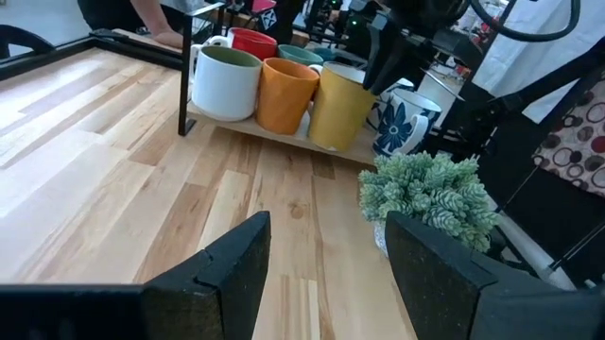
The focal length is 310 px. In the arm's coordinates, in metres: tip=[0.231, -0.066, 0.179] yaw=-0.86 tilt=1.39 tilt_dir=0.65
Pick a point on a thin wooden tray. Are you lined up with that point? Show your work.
Thin wooden tray: at (283, 135)
Going straight down, the gripper lands: below the picture
Gap right in the picture ≈ -0.006 m
Gap up in the picture ≈ 0.376 m
Picture right, in the arm's axes = (cos(yaw), sin(yaw)) = (cos(-0.86), sin(-0.86)) = (0.652, -0.758)
Picture up, in the arm's axes = (-sin(yaw), cos(yaw)) = (0.758, 0.652)
Move = gap right × picture right + gap up × picture up = -0.006 × (0.652, -0.758) + 0.376 × (0.758, 0.652) = (0.281, 0.250) m
New position = tip + move = (0.231, -0.066) + (0.281, 0.250) = (0.512, 0.184) m
Distance to move = √(0.281² + 0.250²) = 0.376 m
Lined up (within 0.02 m)? 0.376 ≥ 0.02, so no
